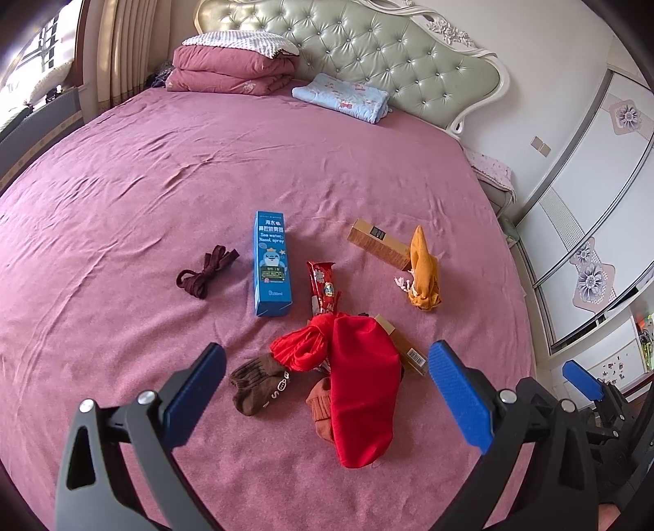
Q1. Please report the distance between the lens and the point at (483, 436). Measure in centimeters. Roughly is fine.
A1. I'd say 6 centimeters.

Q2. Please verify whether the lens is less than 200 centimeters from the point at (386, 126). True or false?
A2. true

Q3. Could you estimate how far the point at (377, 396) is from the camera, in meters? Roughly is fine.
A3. 0.28 meters from the camera.

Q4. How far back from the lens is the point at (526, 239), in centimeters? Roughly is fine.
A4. Somewhere near 155 centimeters.

